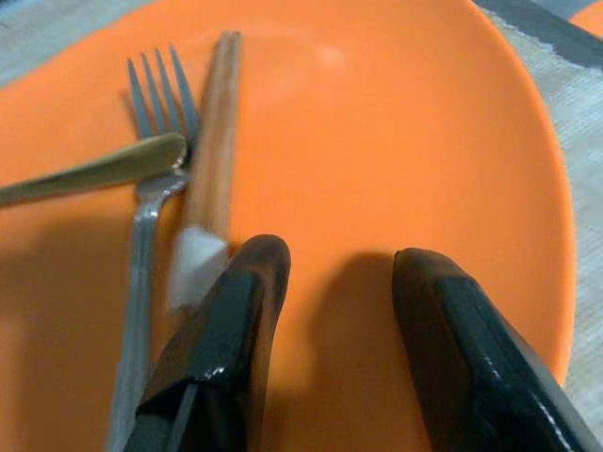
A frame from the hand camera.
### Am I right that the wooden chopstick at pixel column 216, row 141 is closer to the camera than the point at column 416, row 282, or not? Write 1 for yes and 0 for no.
0

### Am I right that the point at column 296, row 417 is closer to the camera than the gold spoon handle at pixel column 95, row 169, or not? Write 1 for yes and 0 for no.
1

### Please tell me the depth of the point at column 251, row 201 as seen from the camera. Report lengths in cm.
12.3

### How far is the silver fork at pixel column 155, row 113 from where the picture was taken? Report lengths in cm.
14.9

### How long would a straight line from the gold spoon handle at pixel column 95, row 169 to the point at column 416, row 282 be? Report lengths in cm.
12.0

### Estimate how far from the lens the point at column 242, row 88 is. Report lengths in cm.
14.6

